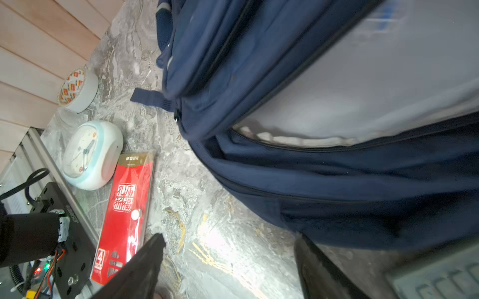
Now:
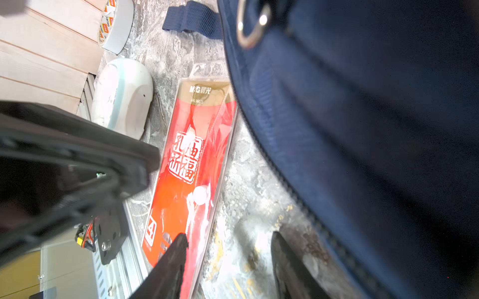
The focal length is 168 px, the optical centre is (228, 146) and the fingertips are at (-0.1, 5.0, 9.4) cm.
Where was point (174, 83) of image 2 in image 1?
[142, 136]
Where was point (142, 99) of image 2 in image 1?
[115, 149]
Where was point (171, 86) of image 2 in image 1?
[139, 138]
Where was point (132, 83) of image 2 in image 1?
[109, 138]
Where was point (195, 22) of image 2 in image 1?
[159, 102]
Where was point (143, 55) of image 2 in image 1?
[110, 116]
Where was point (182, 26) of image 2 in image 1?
[149, 103]
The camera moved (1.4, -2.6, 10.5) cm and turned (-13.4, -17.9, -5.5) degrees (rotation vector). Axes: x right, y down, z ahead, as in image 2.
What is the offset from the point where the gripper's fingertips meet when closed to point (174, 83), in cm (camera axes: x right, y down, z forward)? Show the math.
In image 1: (142, 136)
Lens distortion: small
With the camera's turn undone = (142, 136) rotated by (13.4, 17.9, 5.5) degrees = (202, 93)
Parallax in x = 202 - 174 = 28 px
Pixels from centre = 202 - 228 = -26 px
Depth = (focal length · move right - pixels from centre · move ahead) / parallax = (168 · 1.4 - (-26) · 10.5) / 28 = (235.2 - (-273)) / 28 = 508.2 / 28 = 18.1 cm
Right of the camera ≈ -5.8 cm
Down from the camera ≈ -6.3 cm
Offset = (right, down, depth) - fingertips = (-5.8, -6.3, 18.1) - (-0.1, 5.0, 9.4) = (-5.7, -11.3, 8.7) cm
Would the fingertips close on that exact spot? no
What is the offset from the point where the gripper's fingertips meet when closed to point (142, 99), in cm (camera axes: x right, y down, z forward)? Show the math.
In image 1: (115, 149)
Lens distortion: small
With the camera's turn undone = (115, 149) rotated by (13.4, 17.9, 5.5) degrees = (180, 104)
Parallax in x = 180 - 142 = 38 px
Pixels from centre = 180 - 228 = -48 px
Depth = (focal length · move right - pixels from centre · move ahead) / parallax = (168 · 1.4 - (-48) · 10.5) / 38 = (235.2 - (-504)) / 38 = 739.2 / 38 = 19.5 cm
Right of the camera ≈ -9.9 cm
Down from the camera ≈ -5.1 cm
Offset = (right, down, depth) - fingertips = (-9.9, -5.1, 19.5) - (-0.1, 5.0, 9.4) = (-9.8, -10.1, 10.1) cm
Would the fingertips close on that exact spot? no
